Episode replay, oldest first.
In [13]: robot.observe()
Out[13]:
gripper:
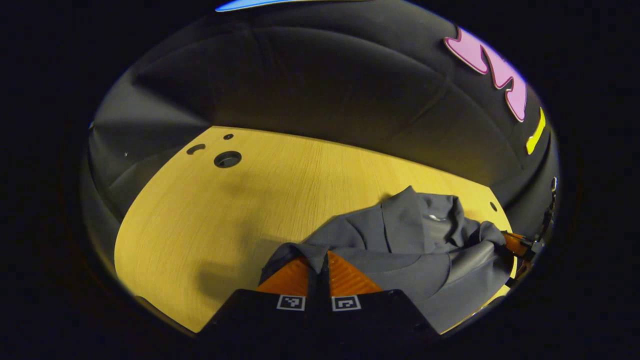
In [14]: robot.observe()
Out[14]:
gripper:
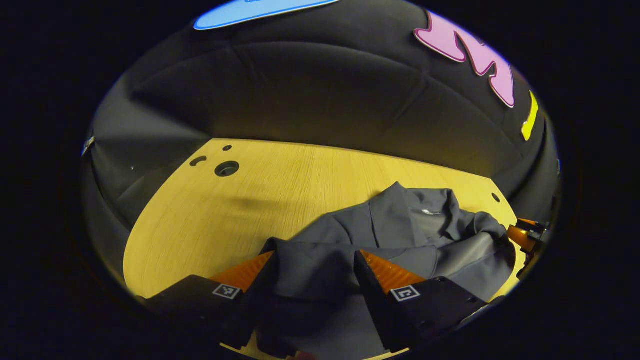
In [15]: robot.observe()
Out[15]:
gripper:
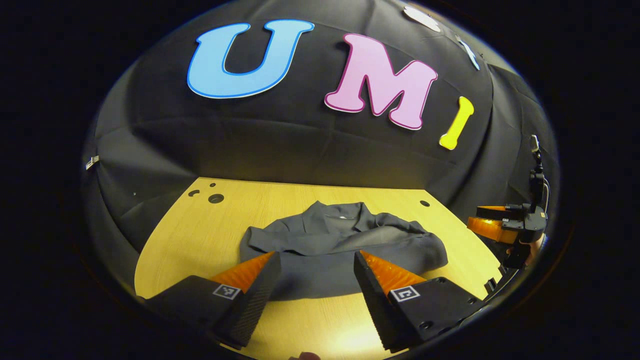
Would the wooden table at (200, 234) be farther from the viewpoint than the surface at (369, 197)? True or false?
False.
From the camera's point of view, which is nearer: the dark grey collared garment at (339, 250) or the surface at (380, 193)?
The dark grey collared garment at (339, 250).
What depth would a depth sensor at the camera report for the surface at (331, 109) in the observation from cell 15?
39.5 centimeters.
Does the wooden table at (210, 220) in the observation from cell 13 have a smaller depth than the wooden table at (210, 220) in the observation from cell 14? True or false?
True.
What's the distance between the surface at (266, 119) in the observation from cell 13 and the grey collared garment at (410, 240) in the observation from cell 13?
35.9 centimeters.
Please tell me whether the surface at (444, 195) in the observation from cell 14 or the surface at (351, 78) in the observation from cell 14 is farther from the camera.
The surface at (444, 195) in the observation from cell 14.
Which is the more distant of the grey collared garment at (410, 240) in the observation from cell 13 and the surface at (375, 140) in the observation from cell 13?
The surface at (375, 140) in the observation from cell 13.
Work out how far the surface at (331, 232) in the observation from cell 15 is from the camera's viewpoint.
40.6 centimeters.
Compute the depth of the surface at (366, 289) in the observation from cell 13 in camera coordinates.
7.7 centimeters.
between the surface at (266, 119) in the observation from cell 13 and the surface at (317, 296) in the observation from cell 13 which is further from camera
The surface at (266, 119) in the observation from cell 13.
